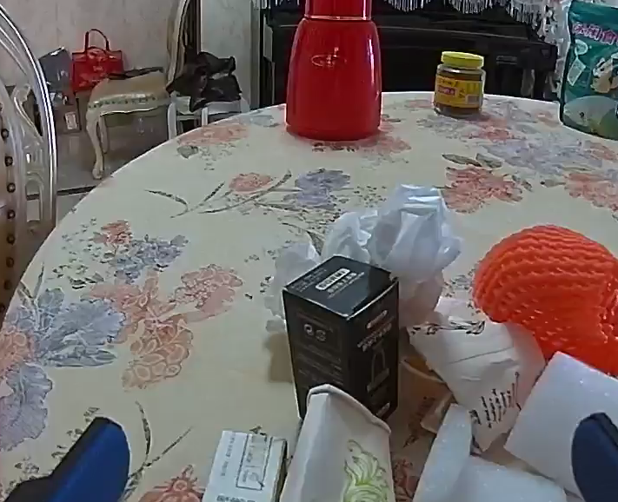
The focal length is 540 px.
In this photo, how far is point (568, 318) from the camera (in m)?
0.24

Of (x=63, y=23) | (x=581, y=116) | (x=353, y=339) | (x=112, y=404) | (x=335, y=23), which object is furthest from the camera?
(x=63, y=23)

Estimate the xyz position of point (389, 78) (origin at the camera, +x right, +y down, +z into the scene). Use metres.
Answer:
(0.374, -0.822, 2.438)

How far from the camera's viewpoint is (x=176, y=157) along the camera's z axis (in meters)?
0.67

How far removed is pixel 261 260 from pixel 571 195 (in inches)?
15.36

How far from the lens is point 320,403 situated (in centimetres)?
20.7

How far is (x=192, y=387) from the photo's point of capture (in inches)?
11.80

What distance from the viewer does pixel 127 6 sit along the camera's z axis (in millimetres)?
3518

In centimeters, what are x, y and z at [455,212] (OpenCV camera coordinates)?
(14.9, -4.0, 53.1)

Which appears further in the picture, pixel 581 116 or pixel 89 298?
pixel 581 116

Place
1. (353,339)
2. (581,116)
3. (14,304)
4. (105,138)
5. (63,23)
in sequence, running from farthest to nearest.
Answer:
(63,23), (105,138), (581,116), (14,304), (353,339)

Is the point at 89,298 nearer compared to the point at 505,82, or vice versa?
the point at 89,298

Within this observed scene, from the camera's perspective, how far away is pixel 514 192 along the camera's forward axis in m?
0.58

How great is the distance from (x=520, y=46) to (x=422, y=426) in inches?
106.19

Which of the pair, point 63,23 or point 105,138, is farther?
point 63,23

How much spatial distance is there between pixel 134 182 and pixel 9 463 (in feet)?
1.32

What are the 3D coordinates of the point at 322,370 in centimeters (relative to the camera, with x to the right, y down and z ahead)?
(0.6, 5.6, 24.6)

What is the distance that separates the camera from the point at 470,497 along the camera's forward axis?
18.4 cm

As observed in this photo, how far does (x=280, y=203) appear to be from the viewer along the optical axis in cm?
53.5

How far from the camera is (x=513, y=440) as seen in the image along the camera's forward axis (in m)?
0.21

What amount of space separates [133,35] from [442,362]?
4.01 m

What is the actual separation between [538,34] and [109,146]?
8.400ft

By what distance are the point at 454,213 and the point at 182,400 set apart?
0.34 meters
